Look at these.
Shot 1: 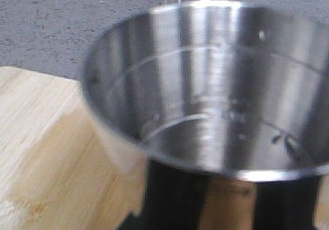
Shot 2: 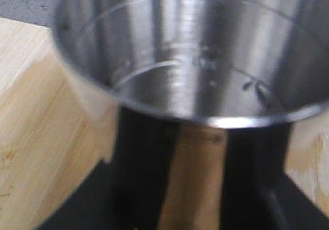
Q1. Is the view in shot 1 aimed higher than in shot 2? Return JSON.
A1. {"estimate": "yes"}

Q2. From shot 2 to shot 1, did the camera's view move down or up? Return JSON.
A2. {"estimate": "up"}

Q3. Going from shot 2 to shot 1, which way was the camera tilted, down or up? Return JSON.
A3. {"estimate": "up"}

